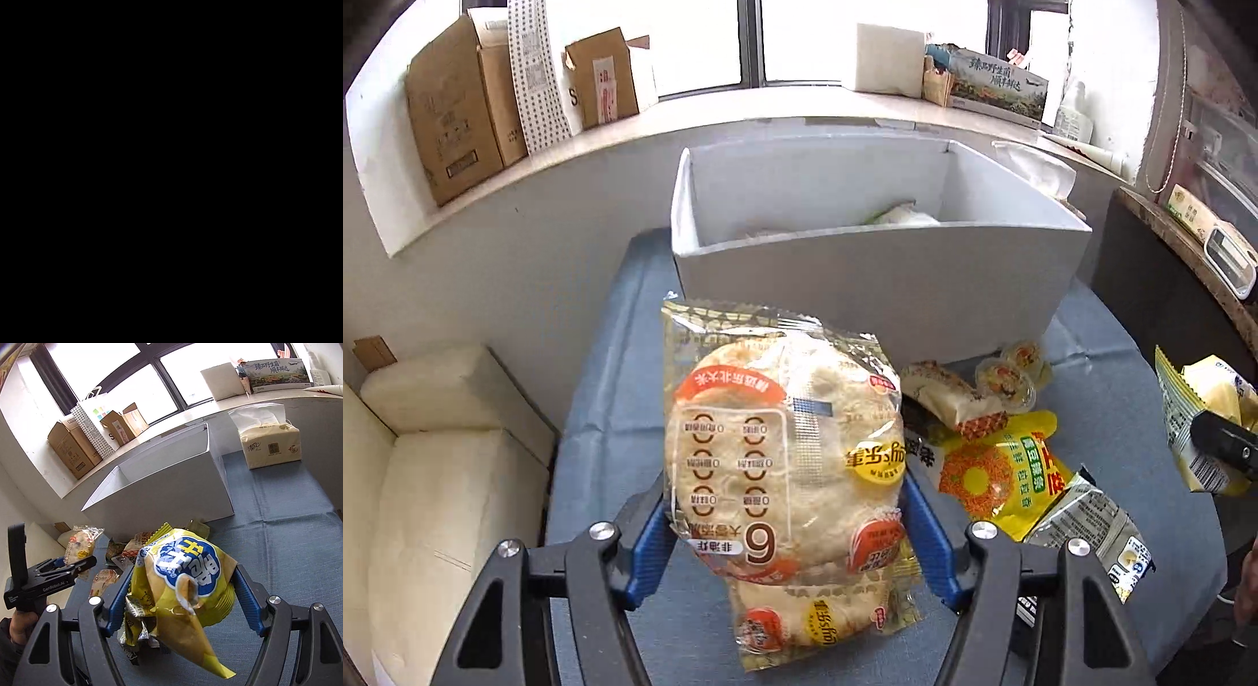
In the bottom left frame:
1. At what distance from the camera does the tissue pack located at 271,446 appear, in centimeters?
Around 26.6 centimeters.
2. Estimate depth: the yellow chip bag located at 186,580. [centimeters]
Around 7.4 centimeters.
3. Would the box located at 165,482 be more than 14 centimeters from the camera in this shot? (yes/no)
Yes.
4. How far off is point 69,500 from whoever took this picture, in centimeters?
Around 82.9 centimeters.
